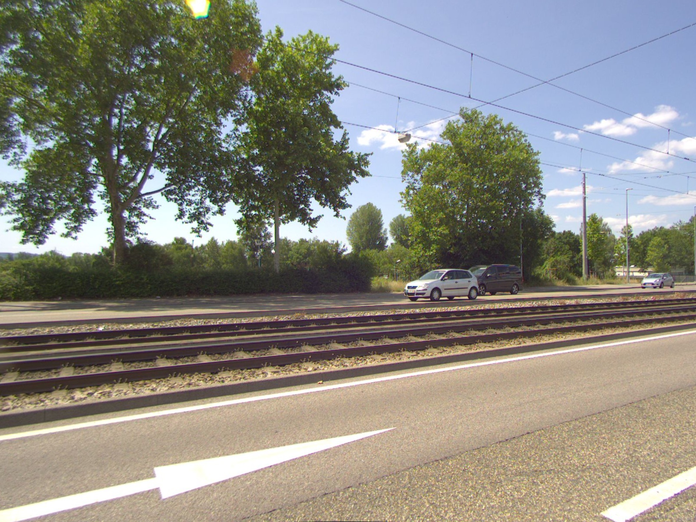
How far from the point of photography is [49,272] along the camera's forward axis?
20.4 meters

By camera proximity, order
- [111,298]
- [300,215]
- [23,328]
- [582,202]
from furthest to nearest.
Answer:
[582,202] → [300,215] → [111,298] → [23,328]

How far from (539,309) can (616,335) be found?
19.3 ft

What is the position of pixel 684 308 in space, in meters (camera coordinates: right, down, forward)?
(13.31, 1.81, 16.92)

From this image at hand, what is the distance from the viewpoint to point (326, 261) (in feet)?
97.2

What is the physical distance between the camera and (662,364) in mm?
6509

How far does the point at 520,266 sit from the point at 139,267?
3211 cm

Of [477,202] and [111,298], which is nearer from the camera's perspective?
[111,298]

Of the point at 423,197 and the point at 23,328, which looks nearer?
the point at 23,328

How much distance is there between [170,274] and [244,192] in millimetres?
8904

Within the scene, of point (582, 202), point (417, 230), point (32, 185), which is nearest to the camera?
point (32, 185)

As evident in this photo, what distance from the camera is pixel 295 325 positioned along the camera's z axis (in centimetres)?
1027

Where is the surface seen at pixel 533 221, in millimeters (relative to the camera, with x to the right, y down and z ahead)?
(17869, -3683, 41392)

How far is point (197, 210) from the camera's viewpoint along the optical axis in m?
26.0

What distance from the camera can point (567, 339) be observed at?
27.6ft

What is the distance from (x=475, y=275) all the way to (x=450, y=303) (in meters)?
5.34

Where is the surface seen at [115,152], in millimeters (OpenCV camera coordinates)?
(-11880, -5346, 21875)

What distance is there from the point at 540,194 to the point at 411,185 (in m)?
11.3

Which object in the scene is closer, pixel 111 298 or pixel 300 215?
pixel 111 298

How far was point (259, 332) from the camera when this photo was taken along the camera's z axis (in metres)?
9.00

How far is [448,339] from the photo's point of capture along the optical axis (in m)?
8.71

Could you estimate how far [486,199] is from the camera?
33.1 meters

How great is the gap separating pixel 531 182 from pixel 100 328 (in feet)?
106
